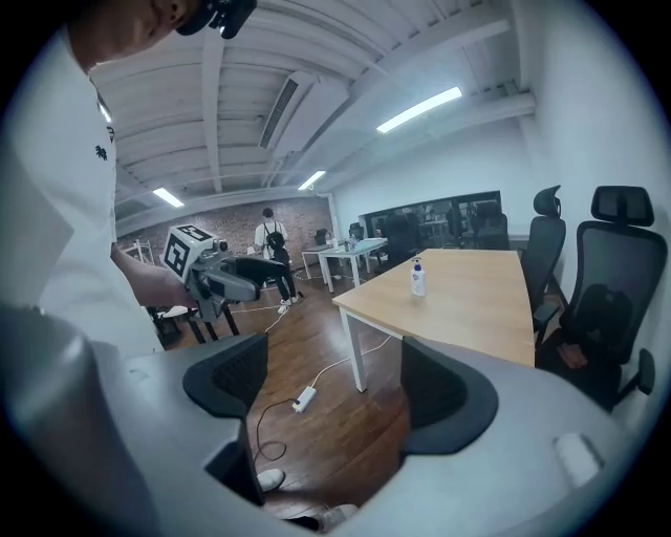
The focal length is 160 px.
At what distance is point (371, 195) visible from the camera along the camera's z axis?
2954 mm

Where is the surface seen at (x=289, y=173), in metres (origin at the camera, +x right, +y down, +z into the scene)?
(-0.852, -1.715, 2.603)

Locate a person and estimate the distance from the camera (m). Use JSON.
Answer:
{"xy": [272, 248], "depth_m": 1.821}

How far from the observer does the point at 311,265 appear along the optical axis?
12.200 ft

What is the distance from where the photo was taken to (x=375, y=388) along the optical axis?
711 mm

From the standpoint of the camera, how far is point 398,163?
229.8 centimetres

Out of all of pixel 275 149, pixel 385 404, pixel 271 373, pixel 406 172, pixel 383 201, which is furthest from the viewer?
pixel 383 201

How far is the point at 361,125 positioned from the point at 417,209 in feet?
5.067

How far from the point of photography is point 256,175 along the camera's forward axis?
2568 mm

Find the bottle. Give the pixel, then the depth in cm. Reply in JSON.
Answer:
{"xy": [417, 277], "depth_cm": 50.1}

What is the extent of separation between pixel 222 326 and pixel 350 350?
1.773m

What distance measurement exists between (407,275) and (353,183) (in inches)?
121.44

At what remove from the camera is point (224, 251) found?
0.222 m

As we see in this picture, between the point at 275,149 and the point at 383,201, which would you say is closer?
the point at 275,149

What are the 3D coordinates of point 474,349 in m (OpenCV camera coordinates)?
(0.281, 0.169, 0.241)

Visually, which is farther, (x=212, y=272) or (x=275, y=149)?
(x=275, y=149)

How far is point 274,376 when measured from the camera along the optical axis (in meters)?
0.886

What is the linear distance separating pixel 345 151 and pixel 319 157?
468 mm

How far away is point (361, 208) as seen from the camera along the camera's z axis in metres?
3.253
